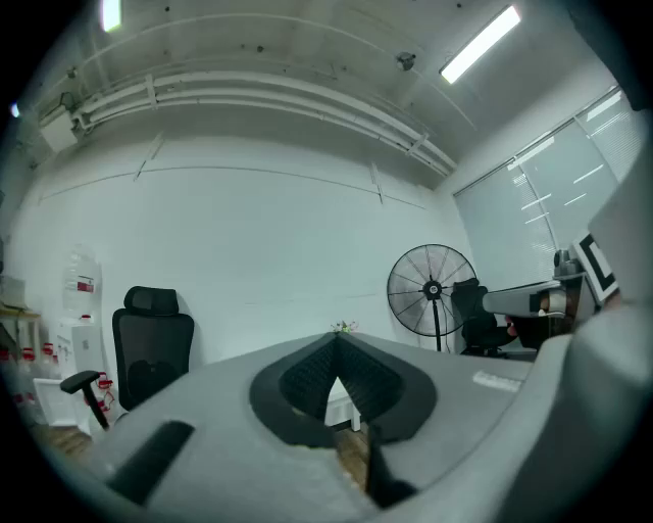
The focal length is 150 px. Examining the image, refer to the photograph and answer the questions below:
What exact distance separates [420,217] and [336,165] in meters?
1.288

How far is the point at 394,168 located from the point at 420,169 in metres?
0.928

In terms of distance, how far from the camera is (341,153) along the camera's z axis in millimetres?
1630

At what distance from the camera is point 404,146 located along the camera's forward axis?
5.028 feet

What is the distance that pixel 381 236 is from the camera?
4.795 ft

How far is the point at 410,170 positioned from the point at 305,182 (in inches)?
77.88

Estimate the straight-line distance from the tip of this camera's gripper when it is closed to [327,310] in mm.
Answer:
1005

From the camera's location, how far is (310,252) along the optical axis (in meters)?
1.141

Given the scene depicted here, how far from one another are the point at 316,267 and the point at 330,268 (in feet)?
0.344

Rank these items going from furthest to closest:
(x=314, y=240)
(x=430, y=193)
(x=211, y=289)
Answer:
(x=430, y=193) > (x=314, y=240) > (x=211, y=289)

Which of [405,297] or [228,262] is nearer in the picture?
[228,262]

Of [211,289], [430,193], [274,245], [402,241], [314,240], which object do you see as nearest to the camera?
[211,289]

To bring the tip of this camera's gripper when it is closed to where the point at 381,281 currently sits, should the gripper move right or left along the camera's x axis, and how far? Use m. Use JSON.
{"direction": "right", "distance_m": 0.447}

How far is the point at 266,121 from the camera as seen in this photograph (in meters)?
1.377

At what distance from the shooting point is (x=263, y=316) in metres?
0.903

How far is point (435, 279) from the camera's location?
117.3cm

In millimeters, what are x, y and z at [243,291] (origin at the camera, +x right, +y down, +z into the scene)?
(-549, 206, 895)

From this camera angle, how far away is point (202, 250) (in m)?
0.855

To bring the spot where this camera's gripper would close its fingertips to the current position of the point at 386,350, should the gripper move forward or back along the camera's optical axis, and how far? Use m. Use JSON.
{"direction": "back", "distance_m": 0.029}

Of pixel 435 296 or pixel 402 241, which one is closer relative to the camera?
pixel 435 296

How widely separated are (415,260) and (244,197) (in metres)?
1.505

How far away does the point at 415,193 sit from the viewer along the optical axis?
6.569 ft

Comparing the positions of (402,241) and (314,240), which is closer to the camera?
(314,240)

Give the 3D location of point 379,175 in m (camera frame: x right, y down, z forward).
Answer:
(0.627, -1.070, 1.765)

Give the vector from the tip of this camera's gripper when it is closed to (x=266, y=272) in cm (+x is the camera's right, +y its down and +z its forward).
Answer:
(-42.8, 3.3, 87.5)

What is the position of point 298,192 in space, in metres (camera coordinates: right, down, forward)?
(-0.268, -0.575, 1.249)

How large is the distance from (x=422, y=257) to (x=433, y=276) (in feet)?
0.604
